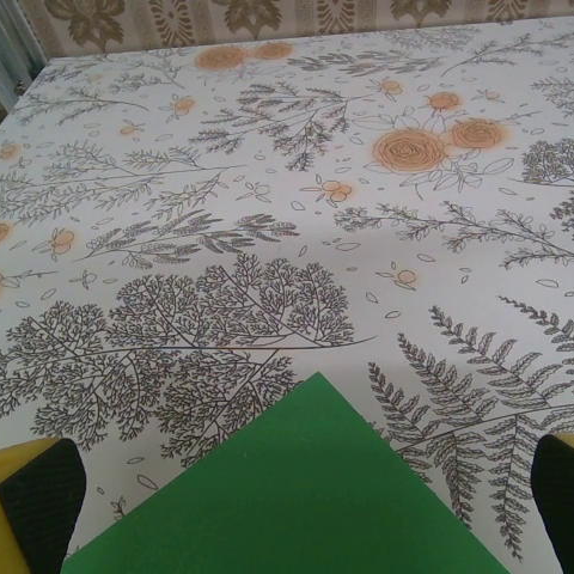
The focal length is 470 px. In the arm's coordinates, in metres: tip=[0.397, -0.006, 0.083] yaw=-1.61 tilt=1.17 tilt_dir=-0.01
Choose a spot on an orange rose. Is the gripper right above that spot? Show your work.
Orange rose: pixel (407, 150)
Spot straight below the gripper: (323, 535)
Offset right in the picture ≈ 0.055 m
Offset up in the picture ≈ 0.196 m
Picture right, in the arm's axes = (cos(yaw), sin(yaw)) = (cos(-1.61), sin(-1.61)) = (-0.039, -0.999)
Picture up, in the arm's axes = (-sin(yaw), cos(yaw)) = (0.999, -0.039)
Move = offset right × picture right + offset up × picture up = 0.055 × (-0.039, -0.999) + 0.196 × (0.999, -0.039) = (0.194, -0.063) m
Target = tip + move = (0.397, -0.006) + (0.194, -0.063) = (0.591, -0.069) m
Length of the move = √(0.194² + (-0.063)²) = 0.204 m
Lined up (within 0.02 m)? 0.204 ≥ 0.02, so no
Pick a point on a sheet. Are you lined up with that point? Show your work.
Sheet: pixel (420, 215)
Spot straight below the gripper: (323, 535)
Offset right in the picture ≈ 0.053 m
Offset up in the picture ≈ 0.142 m
Picture right, in the arm's axes = (cos(yaw), sin(yaw)) = (cos(-1.61), sin(-1.61)) = (-0.039, -0.999)
Picture up, in the arm's axes = (-sin(yaw), cos(yaw)) = (0.999, -0.039)
Move = offset right × picture right + offset up × picture up = 0.053 × (-0.039, -0.999) + 0.142 × (0.999, -0.039) = (0.140, -0.058) m
Target = tip + move = (0.397, -0.006) + (0.140, -0.058) = (0.537, -0.064) m
Length of the move = √(0.140² + (-0.058)²) = 0.152 m
Lined up (within 0.02 m)? 0.152 ≥ 0.02, so no
